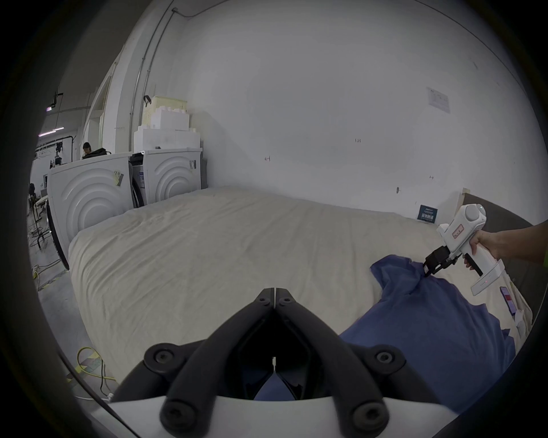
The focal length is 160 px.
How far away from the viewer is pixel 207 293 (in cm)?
28.6

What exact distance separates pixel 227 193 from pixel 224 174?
37.0 cm

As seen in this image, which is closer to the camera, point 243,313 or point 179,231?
point 243,313

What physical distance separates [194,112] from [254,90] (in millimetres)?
691

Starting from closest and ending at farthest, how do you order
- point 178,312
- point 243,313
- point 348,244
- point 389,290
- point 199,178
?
point 243,313, point 178,312, point 389,290, point 348,244, point 199,178

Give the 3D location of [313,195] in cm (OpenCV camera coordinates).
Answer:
(28.3, -17.6, 114.0)

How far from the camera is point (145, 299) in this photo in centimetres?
23.4

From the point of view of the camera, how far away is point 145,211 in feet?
2.156

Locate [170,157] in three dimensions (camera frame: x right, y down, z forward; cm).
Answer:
(-75.0, -44.7, 95.7)

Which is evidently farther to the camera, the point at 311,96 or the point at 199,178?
the point at 199,178

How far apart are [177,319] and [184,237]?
1.014 ft

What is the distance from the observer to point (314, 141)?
3.335 ft

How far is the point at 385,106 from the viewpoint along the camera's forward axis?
2.459 feet

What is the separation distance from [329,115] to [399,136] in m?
0.513

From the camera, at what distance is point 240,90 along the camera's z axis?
3.455ft

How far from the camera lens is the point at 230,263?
1.258 feet

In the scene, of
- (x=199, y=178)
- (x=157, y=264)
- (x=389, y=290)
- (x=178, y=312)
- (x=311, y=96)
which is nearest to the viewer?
(x=178, y=312)

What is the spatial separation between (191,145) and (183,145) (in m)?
0.099

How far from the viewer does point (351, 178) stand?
1007mm

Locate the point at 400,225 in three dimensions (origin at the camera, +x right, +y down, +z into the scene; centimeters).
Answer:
(69.0, 3.3, 71.9)

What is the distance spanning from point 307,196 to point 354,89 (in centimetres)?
87.3

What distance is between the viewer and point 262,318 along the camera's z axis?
0.075 metres

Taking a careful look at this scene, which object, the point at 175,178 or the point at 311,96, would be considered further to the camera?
the point at 175,178
